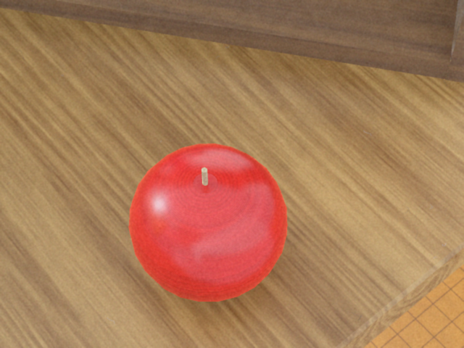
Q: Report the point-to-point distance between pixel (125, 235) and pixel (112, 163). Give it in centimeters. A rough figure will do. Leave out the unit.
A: 4
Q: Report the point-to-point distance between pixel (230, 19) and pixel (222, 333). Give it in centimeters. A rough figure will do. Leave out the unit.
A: 18
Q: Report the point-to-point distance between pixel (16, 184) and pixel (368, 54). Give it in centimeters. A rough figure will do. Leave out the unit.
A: 20
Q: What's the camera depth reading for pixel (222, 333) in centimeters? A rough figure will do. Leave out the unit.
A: 43
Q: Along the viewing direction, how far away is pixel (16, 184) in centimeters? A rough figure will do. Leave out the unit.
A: 48
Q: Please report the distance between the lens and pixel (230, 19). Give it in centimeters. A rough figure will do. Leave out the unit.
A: 52
